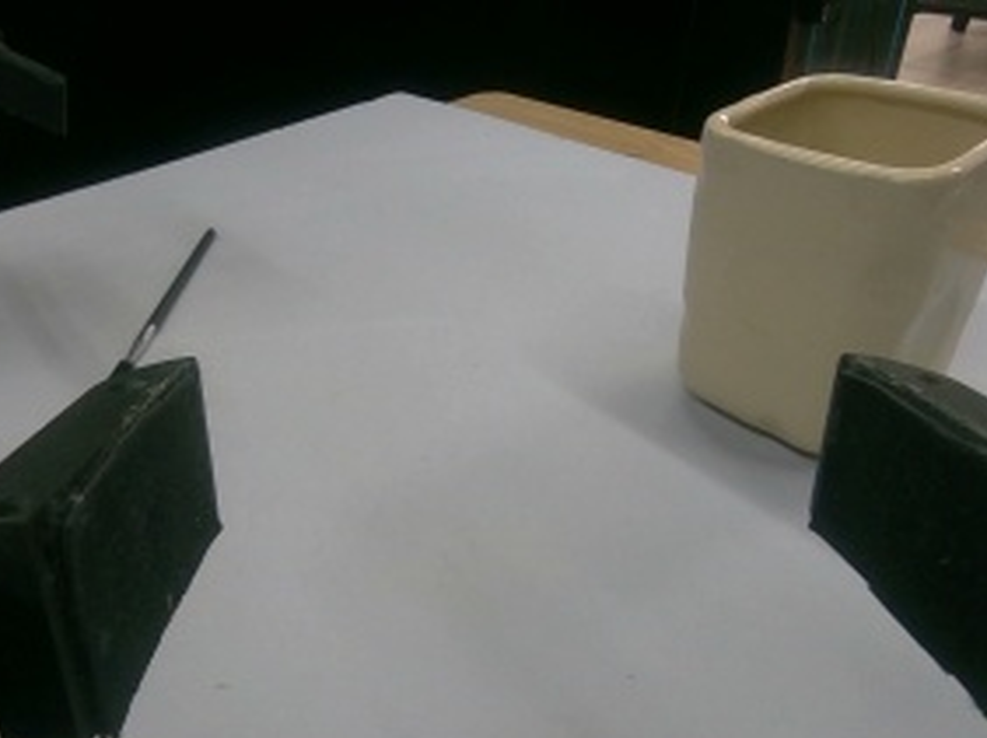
- the cup at column 831, row 131 grasp width: 0.10 metres
